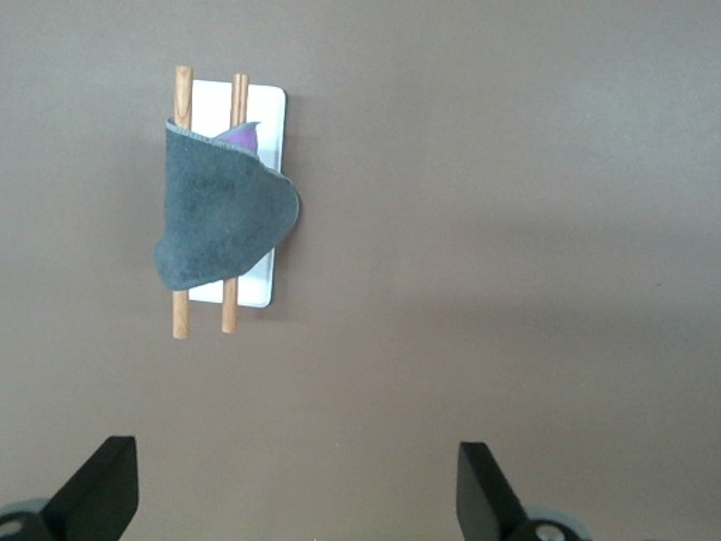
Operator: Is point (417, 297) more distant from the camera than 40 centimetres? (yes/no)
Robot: Yes
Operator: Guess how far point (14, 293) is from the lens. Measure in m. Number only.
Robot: 0.616
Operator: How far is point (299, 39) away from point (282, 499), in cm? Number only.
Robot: 53.7
